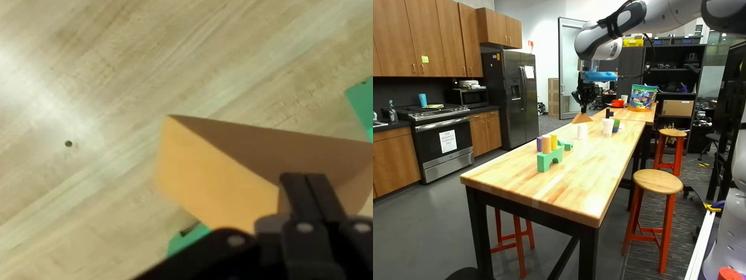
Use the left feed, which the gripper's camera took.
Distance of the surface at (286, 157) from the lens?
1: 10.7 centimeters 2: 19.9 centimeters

2

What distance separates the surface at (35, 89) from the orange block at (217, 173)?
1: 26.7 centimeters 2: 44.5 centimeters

1

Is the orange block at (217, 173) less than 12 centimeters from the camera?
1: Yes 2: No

2

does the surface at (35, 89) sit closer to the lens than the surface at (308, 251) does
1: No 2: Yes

1

